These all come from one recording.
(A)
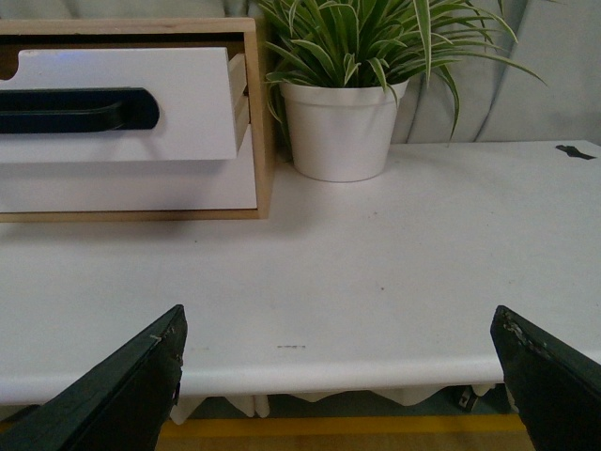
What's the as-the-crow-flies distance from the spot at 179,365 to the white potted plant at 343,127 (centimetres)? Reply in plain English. The 3D distance between the spot at 179,365 and the white potted plant at 343,127 comes to 42.9 centimetres.
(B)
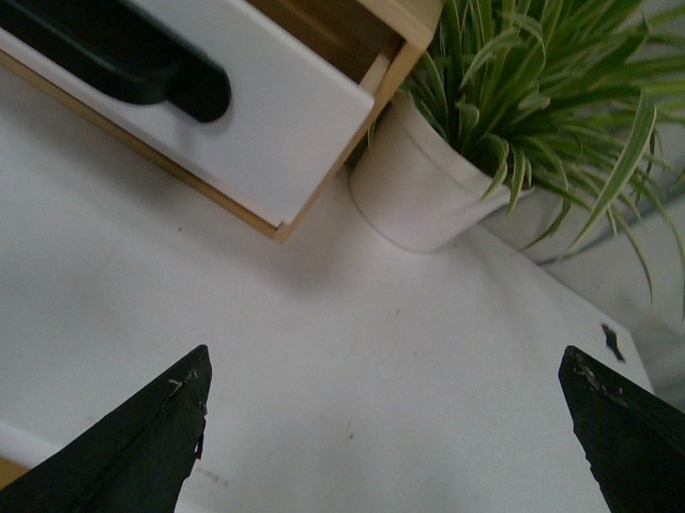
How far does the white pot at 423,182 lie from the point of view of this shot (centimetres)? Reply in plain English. The white pot at 423,182 appears at a camera distance of 41.5 centimetres.
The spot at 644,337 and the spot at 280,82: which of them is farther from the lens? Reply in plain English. In terms of distance to the camera, between the spot at 644,337 and the spot at 280,82 the larger belongs to the spot at 644,337.
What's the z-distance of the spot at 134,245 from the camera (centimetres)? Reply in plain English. The spot at 134,245 sits 30.7 centimetres from the camera.
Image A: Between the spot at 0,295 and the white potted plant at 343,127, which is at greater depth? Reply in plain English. Measured from the camera, the farther of the spot at 0,295 and the white potted plant at 343,127 is the white potted plant at 343,127.
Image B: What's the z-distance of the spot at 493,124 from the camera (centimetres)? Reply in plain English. Relative to the camera, the spot at 493,124 sits at a depth of 39.4 centimetres.
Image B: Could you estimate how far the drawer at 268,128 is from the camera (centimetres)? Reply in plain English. Relative to the camera, the drawer at 268,128 sits at a depth of 19.2 centimetres.
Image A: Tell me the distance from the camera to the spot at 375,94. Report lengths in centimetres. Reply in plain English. The z-distance from the camera to the spot at 375,94 is 45.5 centimetres.
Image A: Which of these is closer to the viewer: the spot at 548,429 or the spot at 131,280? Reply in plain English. Looking at the spot at 548,429 and the spot at 131,280, the camera sits closer to the spot at 548,429.
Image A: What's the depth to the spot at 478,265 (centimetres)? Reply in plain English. The camera is separated from the spot at 478,265 by 36.9 centimetres.
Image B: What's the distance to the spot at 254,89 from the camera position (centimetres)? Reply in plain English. The depth of the spot at 254,89 is 18.2 centimetres.
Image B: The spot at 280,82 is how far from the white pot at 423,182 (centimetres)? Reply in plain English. A straight line from the white pot at 423,182 to the spot at 280,82 would be 25.9 centimetres long.
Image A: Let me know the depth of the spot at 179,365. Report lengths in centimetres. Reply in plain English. The depth at the spot at 179,365 is 9.7 centimetres.
